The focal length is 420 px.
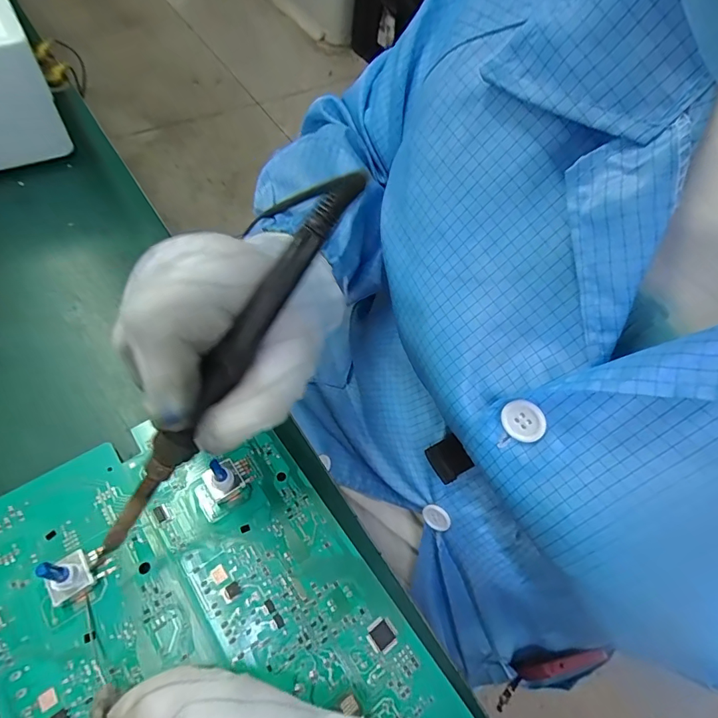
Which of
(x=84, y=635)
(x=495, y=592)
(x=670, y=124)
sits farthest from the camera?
(x=495, y=592)

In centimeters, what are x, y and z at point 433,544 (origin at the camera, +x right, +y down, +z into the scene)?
(5.3, 13.2, 30.1)

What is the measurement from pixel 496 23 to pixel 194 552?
0.294 m

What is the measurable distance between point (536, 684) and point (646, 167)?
40.6 cm

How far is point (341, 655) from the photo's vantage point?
20.6 centimetres

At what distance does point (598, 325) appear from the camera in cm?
17.4

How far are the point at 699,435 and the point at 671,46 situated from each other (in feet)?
0.443

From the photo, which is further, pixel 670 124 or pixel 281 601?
pixel 281 601

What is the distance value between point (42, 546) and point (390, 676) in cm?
18.8

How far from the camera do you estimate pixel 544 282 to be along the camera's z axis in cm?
19.2

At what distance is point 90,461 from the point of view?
0.806 feet

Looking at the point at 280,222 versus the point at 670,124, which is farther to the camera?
the point at 280,222

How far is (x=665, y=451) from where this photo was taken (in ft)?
0.512

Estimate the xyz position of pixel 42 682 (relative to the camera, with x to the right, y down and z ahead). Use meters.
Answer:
(-0.142, 0.145, 0.189)

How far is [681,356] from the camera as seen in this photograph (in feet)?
0.461

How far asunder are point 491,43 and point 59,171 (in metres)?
0.370

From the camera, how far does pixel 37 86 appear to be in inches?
13.08

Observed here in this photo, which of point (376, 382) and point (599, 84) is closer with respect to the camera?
point (599, 84)

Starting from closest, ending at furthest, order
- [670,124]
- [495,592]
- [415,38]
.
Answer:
[670,124]
[415,38]
[495,592]

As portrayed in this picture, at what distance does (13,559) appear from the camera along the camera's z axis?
214mm

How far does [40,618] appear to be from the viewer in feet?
0.663

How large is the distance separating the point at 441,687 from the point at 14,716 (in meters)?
0.189

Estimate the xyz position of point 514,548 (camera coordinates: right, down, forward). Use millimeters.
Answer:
(98, 119, 265)
